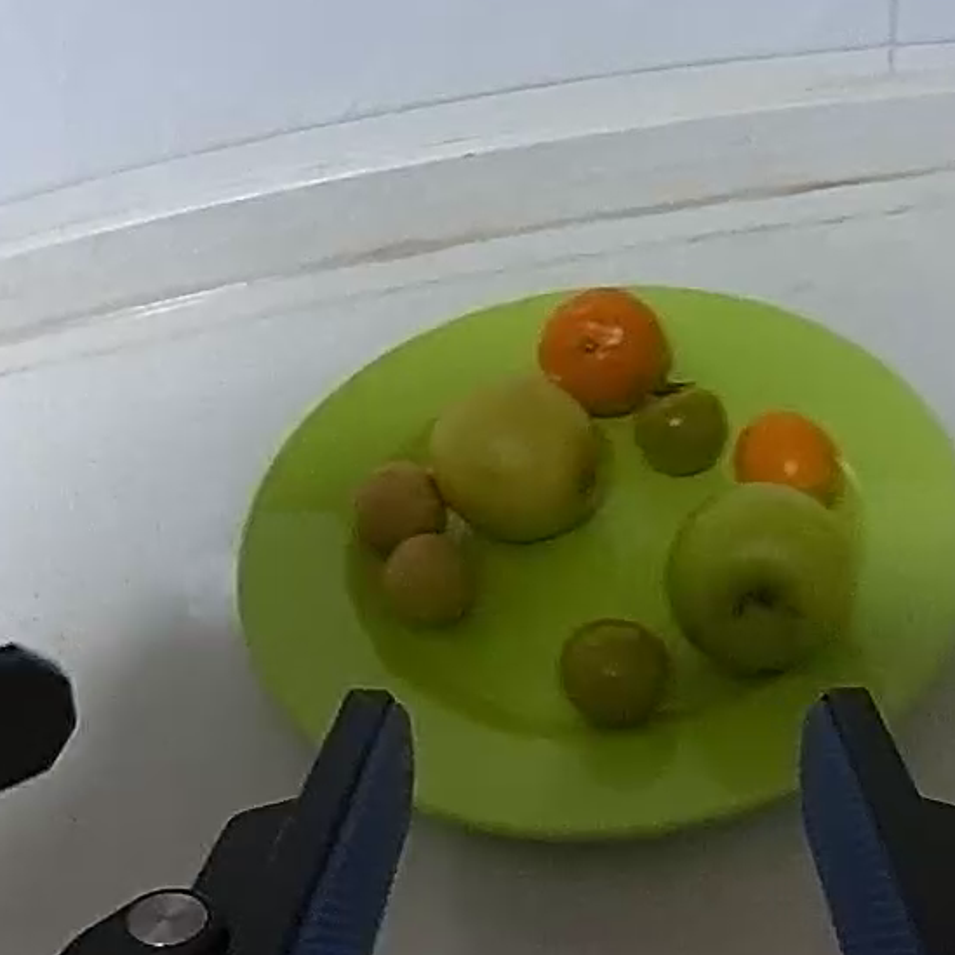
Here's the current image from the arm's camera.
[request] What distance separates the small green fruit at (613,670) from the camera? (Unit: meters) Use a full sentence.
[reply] The estimated depth of the small green fruit at (613,670) from the camera is 0.267 m.
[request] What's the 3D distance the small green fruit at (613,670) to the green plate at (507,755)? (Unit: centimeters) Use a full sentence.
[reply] The small green fruit at (613,670) and the green plate at (507,755) are 3.5 cm apart.
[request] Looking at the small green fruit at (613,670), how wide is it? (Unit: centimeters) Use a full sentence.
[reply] The breadth of the small green fruit at (613,670) is about 2.8 cm.
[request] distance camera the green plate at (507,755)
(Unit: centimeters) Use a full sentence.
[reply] From the lens, the green plate at (507,755) is about 26.5 cm away.
